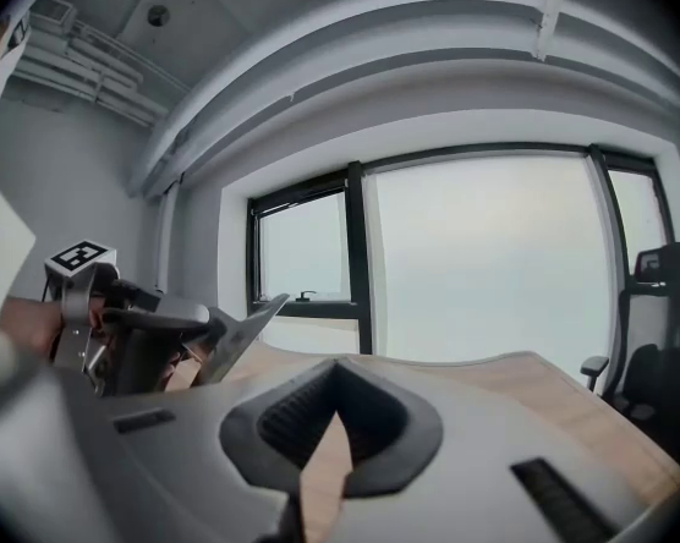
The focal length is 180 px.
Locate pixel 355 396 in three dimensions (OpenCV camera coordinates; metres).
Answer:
(0.008, 0.065, 0.086)

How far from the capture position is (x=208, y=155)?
106.1cm

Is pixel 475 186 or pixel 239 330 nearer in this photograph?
pixel 239 330

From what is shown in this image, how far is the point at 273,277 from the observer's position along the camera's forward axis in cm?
135.5

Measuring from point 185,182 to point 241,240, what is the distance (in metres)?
0.865

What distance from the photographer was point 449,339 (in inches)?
35.11

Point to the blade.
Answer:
(237, 334)

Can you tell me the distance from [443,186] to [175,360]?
1.230 metres

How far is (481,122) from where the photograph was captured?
625 mm

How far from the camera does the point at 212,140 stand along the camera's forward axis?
2.766 feet

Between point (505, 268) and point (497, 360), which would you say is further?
point (505, 268)

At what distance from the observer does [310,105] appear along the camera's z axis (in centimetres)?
78.5

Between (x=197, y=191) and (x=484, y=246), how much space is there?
216.0 centimetres

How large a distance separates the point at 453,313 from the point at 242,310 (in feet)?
4.535

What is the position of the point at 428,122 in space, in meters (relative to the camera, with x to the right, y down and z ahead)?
(0.428, -0.704, 0.686)

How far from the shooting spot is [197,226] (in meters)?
1.256

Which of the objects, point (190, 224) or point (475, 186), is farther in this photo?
point (190, 224)

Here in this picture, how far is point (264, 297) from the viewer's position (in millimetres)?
1352
